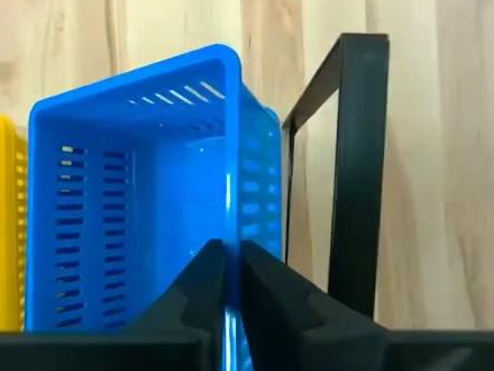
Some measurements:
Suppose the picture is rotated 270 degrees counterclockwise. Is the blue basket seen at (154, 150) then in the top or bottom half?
top

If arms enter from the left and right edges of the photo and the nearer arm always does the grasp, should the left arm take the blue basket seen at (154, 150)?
yes

